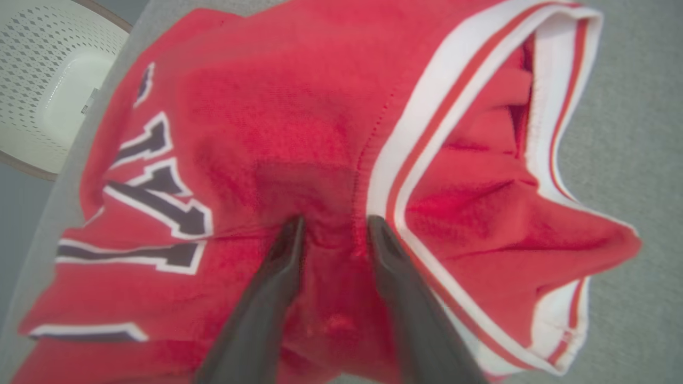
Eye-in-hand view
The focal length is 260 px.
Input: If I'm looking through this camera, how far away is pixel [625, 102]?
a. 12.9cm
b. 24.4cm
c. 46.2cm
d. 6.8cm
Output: a.
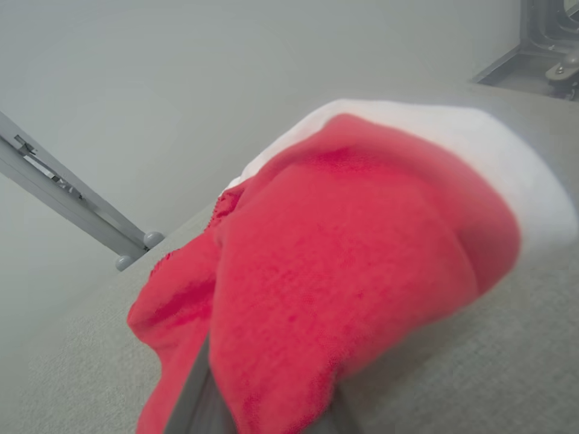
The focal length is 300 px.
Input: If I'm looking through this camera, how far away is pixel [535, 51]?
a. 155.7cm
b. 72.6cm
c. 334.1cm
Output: b.
